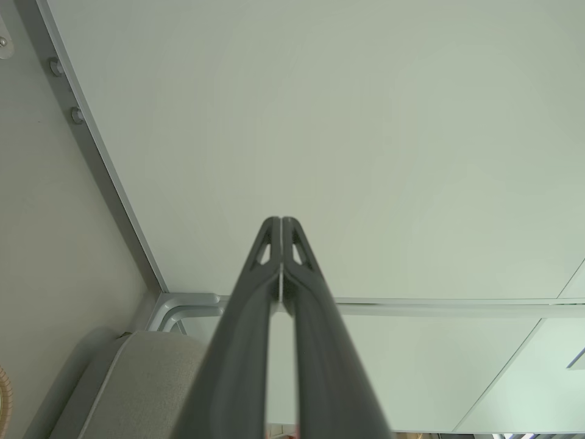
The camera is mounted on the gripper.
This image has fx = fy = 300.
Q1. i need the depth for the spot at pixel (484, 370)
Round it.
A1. The depth is 43 inches.

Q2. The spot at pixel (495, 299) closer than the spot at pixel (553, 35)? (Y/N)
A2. N

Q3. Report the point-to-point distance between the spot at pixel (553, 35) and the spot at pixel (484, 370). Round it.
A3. Somewhere around 42 inches.

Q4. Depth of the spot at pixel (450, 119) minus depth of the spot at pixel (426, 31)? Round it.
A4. Roughly 3 inches farther from the camera.

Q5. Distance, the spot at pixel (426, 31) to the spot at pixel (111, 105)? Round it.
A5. Roughly 23 inches in a straight line.

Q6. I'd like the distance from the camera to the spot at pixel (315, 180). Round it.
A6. Roughly 25 inches from the viewpoint.

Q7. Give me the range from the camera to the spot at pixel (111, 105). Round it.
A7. I'd say 22 inches.

